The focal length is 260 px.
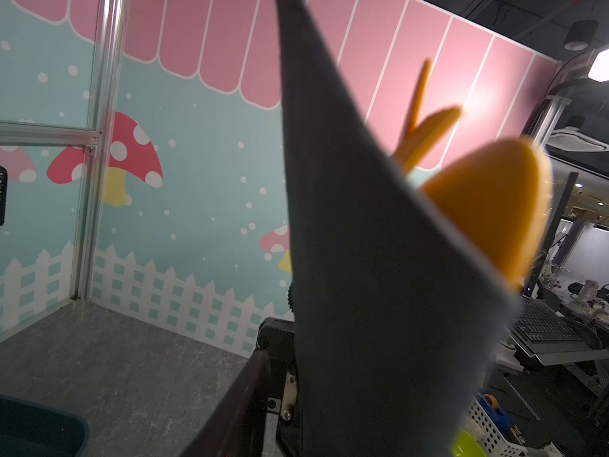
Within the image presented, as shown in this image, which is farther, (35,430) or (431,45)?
(431,45)

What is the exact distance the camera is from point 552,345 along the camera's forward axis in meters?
0.58

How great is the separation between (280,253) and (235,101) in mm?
380

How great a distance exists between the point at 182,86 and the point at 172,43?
89 millimetres

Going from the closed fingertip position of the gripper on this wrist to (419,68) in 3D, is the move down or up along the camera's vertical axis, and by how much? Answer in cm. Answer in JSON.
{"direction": "up", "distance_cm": 39.7}

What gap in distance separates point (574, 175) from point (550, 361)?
1.225ft

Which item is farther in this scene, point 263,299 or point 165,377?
point 263,299

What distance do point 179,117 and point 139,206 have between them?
0.26 m

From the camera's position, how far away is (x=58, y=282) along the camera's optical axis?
0.73 metres

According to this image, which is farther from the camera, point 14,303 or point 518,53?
point 14,303

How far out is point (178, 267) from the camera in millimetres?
759

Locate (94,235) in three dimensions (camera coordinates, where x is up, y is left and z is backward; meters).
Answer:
(-0.017, 0.590, -0.752)

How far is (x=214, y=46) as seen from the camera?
1.988 feet

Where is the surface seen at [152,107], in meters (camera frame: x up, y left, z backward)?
(0.288, 0.383, -0.658)

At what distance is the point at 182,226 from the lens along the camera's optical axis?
728 millimetres

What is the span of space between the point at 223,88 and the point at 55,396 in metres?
0.69

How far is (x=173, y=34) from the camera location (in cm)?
61.0

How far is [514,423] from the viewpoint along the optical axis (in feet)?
2.34

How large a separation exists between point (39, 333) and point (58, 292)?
135 millimetres

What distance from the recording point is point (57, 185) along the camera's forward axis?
63.6 centimetres

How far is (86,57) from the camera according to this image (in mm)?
597

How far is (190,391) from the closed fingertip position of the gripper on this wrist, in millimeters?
663

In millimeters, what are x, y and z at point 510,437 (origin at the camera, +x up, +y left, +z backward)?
(-533, -566, -685)

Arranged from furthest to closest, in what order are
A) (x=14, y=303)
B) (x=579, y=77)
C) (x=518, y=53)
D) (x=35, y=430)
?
(x=14, y=303) > (x=518, y=53) > (x=579, y=77) > (x=35, y=430)

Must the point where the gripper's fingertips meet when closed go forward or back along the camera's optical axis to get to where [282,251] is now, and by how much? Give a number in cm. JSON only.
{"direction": "forward", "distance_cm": 61.6}

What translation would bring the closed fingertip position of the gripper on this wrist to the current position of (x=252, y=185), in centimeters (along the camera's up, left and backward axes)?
(15.5, 13.9, -58.1)

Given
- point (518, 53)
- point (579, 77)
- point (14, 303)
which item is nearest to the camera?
point (579, 77)
